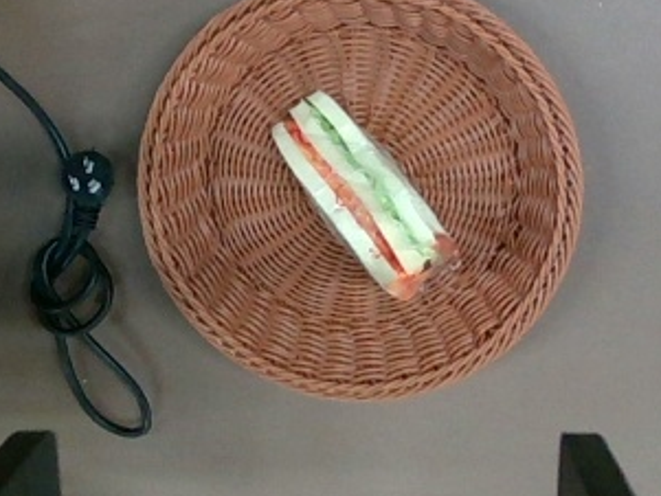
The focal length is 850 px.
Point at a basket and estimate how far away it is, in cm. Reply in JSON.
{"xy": [220, 292], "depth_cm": 60.0}
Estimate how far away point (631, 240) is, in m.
0.62
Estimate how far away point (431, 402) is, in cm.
65.4
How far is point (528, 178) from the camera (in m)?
0.58
